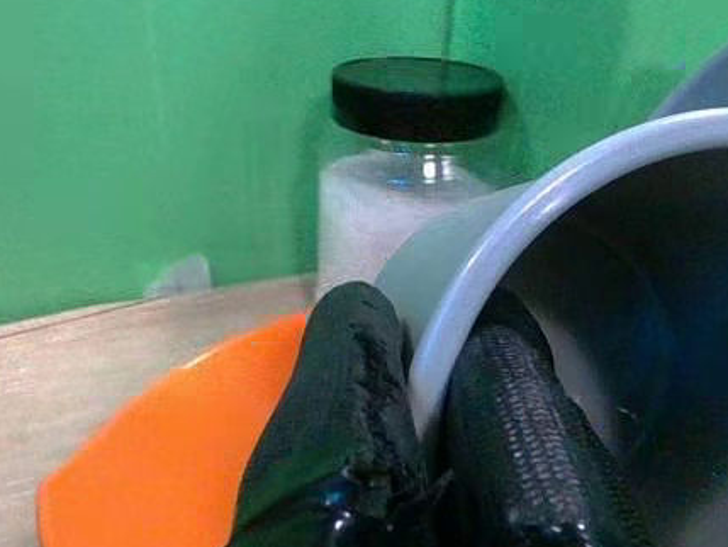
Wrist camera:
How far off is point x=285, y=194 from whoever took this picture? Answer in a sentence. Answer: I'd estimate 0.436 metres.
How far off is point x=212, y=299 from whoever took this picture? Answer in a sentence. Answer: I'd estimate 0.433 metres.
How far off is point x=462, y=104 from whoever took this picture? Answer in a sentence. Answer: I'd estimate 0.336 metres.
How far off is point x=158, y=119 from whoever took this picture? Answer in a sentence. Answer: I'd estimate 0.388 metres.
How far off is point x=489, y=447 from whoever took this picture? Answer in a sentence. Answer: I'd estimate 0.062 metres.
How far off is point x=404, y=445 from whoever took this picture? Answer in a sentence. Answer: I'd estimate 0.063 metres.
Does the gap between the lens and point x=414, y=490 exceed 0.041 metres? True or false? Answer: true
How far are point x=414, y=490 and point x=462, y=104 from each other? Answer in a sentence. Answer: The distance is about 0.296 metres.
